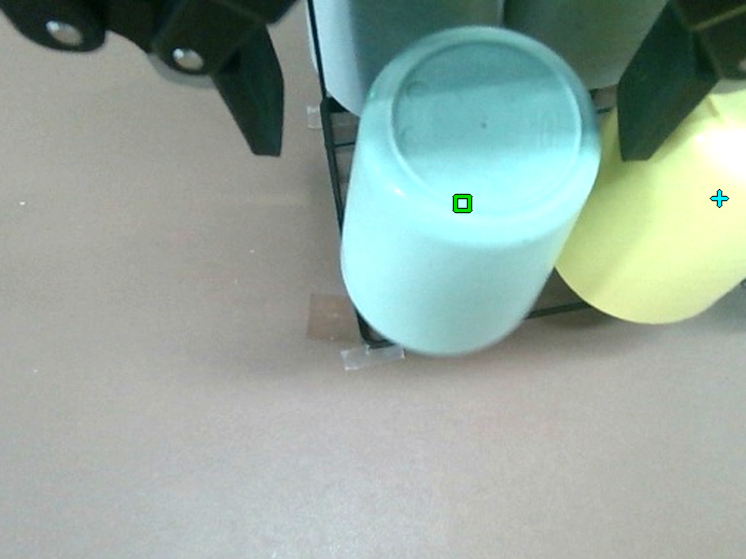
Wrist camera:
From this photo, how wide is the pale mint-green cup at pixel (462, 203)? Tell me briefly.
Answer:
About 2.4 inches.
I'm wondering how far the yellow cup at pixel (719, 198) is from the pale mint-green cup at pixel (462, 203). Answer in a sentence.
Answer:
The distance is about 2.6 inches.
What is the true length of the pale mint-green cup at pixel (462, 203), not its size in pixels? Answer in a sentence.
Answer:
I'd guess 4.1 inches.
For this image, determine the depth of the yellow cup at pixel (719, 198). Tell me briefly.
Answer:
About 5.7 inches from the camera.
